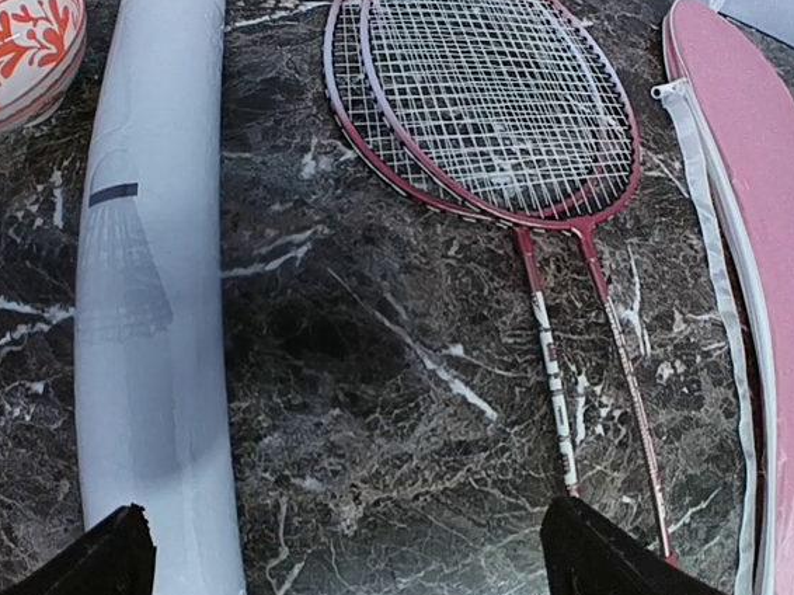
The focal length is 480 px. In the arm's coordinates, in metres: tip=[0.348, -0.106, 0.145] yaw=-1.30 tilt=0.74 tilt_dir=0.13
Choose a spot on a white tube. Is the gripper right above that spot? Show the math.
White tube: at (152, 413)
Going straight down, the gripper lands at: (314, 478)
Offset right in the picture ~ -0.064 m
Offset up in the picture ~ 0.028 m
Picture right, in the arm's axes = (cos(yaw), sin(yaw)) = (cos(-1.30), sin(-1.30)) = (0.267, -0.964)
Picture up, in the arm's axes = (-sin(yaw), cos(yaw)) = (0.964, 0.267)
Move = offset right * picture right + offset up * picture up = -0.064 * (0.267, -0.964) + 0.028 * (0.964, 0.267) = (0.010, 0.069) m
Goal = tip + move = (0.348, -0.106) + (0.010, 0.069) = (0.358, -0.037) m
Length of the move = sqrt(0.010**2 + 0.069**2) = 0.070 m
Lined up (within 0.02 m)? 0.070 >= 0.02, so no
